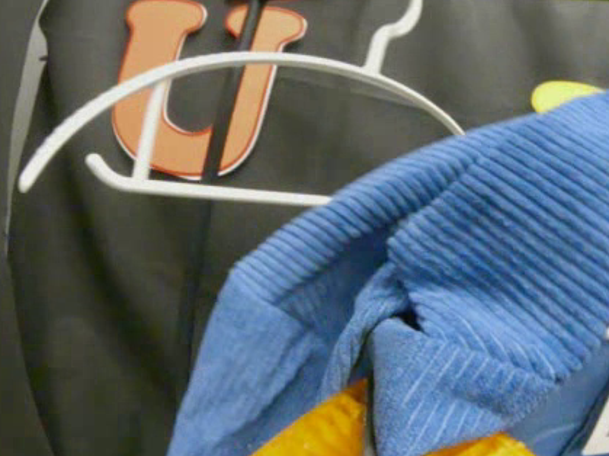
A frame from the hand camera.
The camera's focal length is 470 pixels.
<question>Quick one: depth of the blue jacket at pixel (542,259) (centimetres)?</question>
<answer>10.4 centimeters.</answer>
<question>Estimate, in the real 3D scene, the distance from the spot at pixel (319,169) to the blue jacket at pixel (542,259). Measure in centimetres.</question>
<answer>53.6 centimeters.</answer>
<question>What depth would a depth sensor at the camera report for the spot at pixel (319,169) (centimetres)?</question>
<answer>62.8 centimeters.</answer>
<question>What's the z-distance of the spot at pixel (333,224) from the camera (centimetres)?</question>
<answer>13.8 centimeters.</answer>
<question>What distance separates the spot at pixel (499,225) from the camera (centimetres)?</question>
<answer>11.2 centimeters.</answer>
